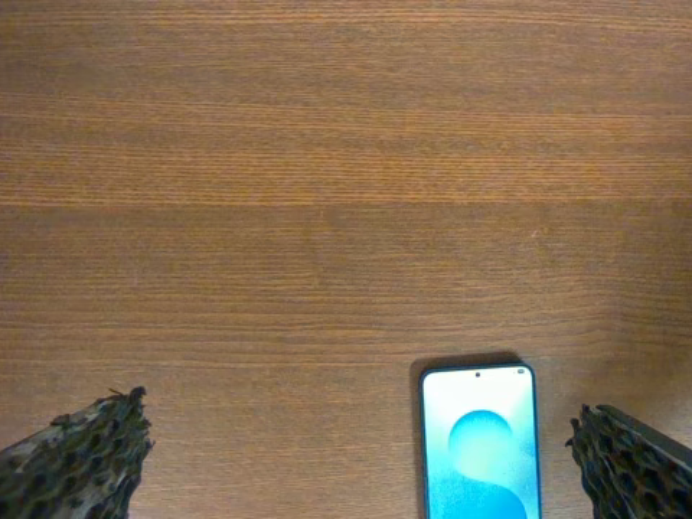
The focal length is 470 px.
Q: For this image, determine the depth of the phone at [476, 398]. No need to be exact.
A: around 300 millimeters
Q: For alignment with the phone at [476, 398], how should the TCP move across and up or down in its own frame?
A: right by 69 millimeters, down by 139 millimeters
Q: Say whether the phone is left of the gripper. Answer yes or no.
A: no
